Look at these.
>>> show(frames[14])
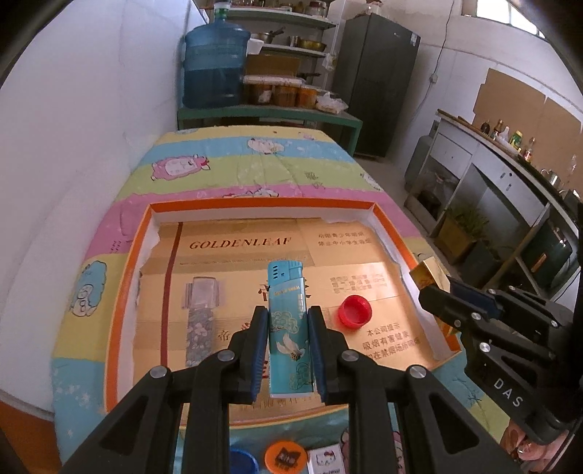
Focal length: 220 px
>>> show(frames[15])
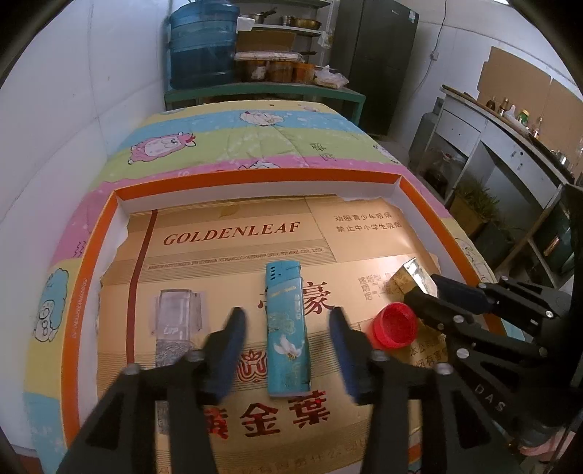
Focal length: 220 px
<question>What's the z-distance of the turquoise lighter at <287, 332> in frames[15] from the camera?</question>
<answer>11.7 cm.</answer>
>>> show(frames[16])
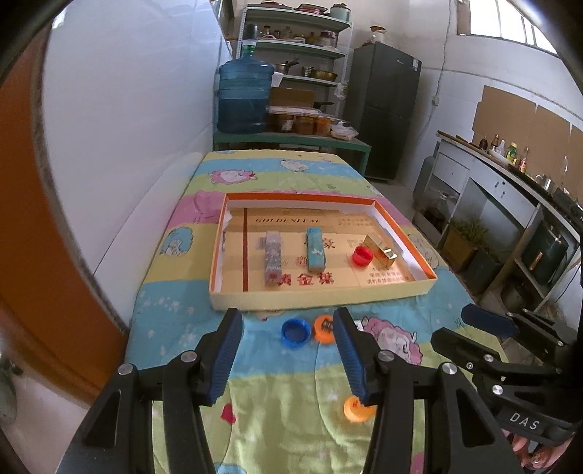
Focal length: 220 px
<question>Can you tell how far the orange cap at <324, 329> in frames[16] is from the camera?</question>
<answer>22.0 cm.</answer>
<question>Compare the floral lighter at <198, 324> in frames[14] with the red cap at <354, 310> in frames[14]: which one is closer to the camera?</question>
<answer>The floral lighter.</answer>
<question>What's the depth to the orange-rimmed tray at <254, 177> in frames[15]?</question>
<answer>18.8 cm.</answer>
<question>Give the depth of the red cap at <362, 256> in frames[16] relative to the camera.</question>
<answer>32.8 cm.</answer>
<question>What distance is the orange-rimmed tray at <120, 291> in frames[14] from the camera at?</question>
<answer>14.7 cm.</answer>
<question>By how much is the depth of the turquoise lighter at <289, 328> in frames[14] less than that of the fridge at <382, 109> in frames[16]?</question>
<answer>154.9 cm.</answer>
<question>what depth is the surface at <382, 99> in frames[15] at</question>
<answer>154.5 cm.</answer>
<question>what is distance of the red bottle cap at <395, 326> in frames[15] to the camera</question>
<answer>13.3 cm.</answer>
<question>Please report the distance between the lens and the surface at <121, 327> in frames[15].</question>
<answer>11.0 cm.</answer>
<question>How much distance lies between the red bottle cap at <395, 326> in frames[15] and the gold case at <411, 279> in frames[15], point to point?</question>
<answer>3.7 cm.</answer>
